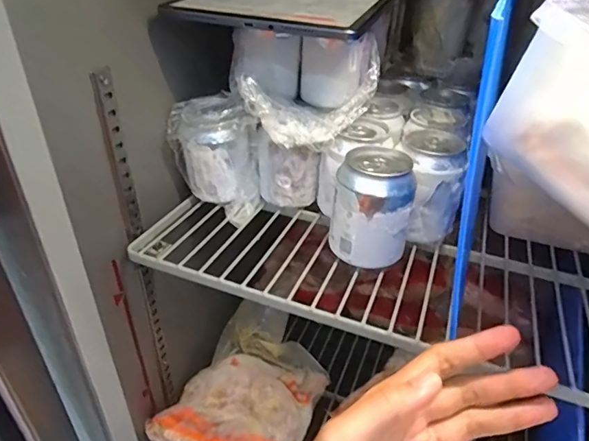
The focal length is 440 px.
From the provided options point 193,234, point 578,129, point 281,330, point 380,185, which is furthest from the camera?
point 281,330

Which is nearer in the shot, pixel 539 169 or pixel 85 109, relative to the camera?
pixel 539 169

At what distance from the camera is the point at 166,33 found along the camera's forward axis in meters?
0.459

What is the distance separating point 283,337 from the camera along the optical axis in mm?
579

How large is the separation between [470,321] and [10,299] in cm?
56.4

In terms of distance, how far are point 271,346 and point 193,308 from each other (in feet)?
0.386

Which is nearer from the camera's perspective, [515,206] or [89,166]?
[89,166]

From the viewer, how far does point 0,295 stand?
515 mm

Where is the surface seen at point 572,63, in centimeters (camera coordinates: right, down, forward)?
(12.8, -7.2, 19.9)

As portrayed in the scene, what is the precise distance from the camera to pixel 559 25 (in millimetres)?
199

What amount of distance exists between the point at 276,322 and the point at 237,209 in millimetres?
201

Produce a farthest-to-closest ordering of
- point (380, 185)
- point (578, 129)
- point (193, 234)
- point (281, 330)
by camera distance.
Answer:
point (281, 330) > point (193, 234) > point (380, 185) > point (578, 129)

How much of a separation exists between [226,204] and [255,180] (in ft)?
0.126

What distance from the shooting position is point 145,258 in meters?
0.381

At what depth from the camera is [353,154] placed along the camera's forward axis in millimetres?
363

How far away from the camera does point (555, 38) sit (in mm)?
201

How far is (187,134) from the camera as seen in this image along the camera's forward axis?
405 mm

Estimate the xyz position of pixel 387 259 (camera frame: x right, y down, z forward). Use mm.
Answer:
(78, 33, 368)

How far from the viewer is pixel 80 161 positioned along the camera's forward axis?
358 millimetres

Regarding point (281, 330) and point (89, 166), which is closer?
point (89, 166)

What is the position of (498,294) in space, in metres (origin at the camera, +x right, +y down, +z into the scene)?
(0.284, 0.103, 0.610)

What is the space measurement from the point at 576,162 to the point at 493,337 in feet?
0.361

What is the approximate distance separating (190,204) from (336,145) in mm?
166
